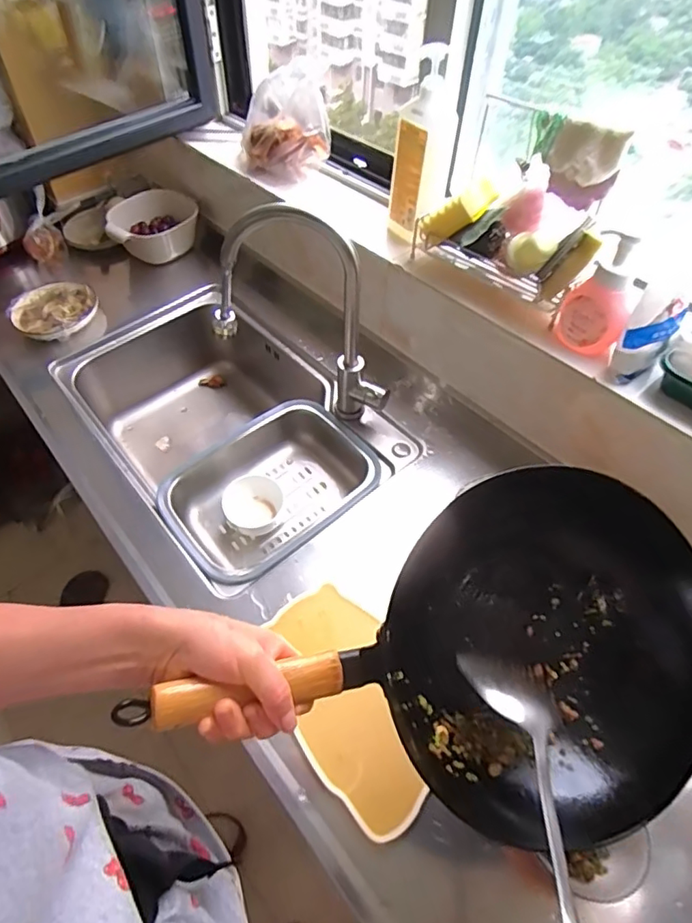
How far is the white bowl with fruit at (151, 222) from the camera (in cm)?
131.7
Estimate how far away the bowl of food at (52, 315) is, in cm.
118.5
